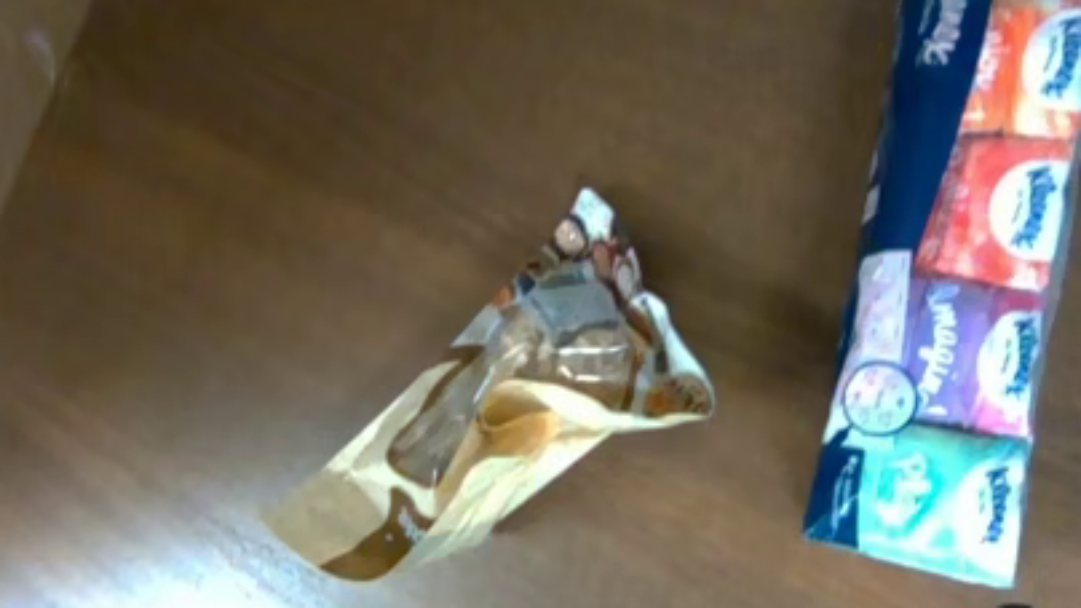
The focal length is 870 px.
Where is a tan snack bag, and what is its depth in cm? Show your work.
Position in the image: (568, 370)
Edges: (378, 577), (653, 295)
Apparent span = sqrt((653 - 378)^2 + (577 - 295)^2) = 394 px
Real span: about 17.1 cm
Distance = focal length * real span / apparent span = 870 * 17.1 / 394 = 37.8 cm
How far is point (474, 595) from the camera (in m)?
0.428
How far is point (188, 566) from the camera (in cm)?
48.7
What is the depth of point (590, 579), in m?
0.409
